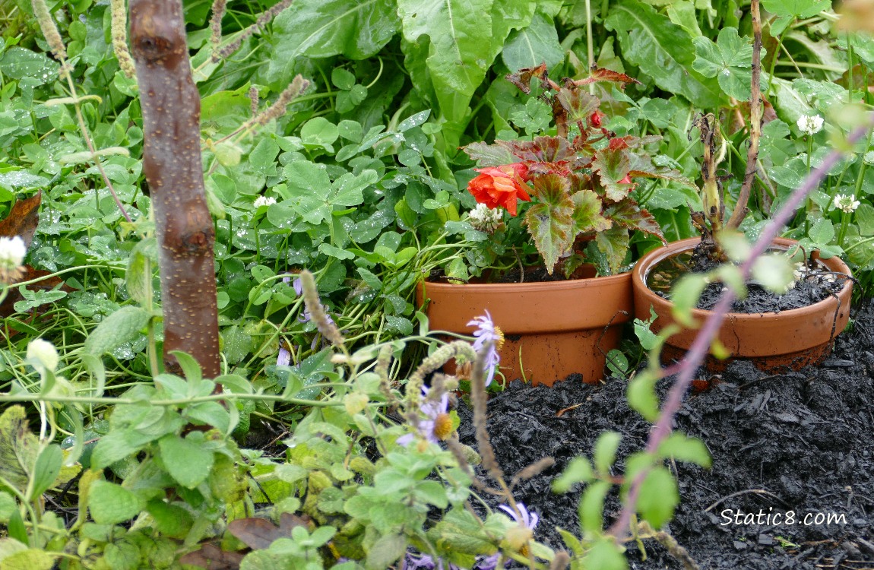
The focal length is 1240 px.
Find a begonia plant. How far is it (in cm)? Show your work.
Position in the image: (567, 178)
Opposite edges: (545, 64), (576, 267)
Size in pixels = √((576 − 545)² + (267 − 64)²) = 205 px
Real size ≈ 19.1 cm
Depth = focal length × real size / size in pixels = 1240 × 19.1 / 205 = 115.5 cm
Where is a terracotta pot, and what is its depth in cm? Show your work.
Position in the image: (751, 329)
Opposite edges: (635, 301), (837, 334)
Size in pixels = √((837 − 635)² + (334 − 301)²) = 205 px
Real size ≈ 17.8 cm
Depth = focal length × real size / size in pixels = 1240 × 17.8 / 205 = 107.7 cm
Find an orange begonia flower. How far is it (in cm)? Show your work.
Position in the image: (501, 186)
Opposite edges: (467, 188), (525, 185)
Size in pixels = √((525 − 467)² + (188 − 185)²) = 58 px
Real size ≈ 5.3 cm
Depth = focal length × real size / size in pixels = 1240 × 5.3 / 58 = 113.3 cm
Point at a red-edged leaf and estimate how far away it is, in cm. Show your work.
Position in the image: (552, 219)
Opposite edges: (551, 174), (552, 273)
Size in pixels = √((552 − 551)² + (273 − 174)²) = 99 px
Real size ≈ 9.0 cm
Depth = focal length × real size / size in pixels = 1240 × 9.0 / 99 = 112.7 cm
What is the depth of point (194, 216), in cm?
78.8
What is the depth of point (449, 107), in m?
1.316
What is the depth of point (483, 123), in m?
1.425
